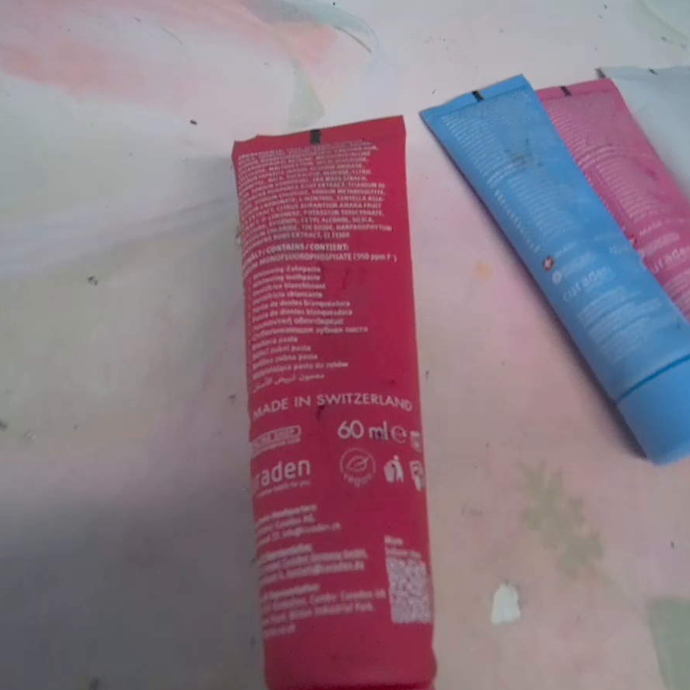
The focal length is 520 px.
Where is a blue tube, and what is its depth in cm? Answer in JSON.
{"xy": [645, 354], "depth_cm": 15.7}
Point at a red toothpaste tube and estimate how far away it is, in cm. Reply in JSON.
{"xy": [323, 195], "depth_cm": 11.6}
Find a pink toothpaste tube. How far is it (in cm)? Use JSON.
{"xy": [666, 231], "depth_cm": 17.7}
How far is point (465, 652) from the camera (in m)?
0.14
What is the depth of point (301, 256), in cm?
10.8
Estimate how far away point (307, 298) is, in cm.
10.2
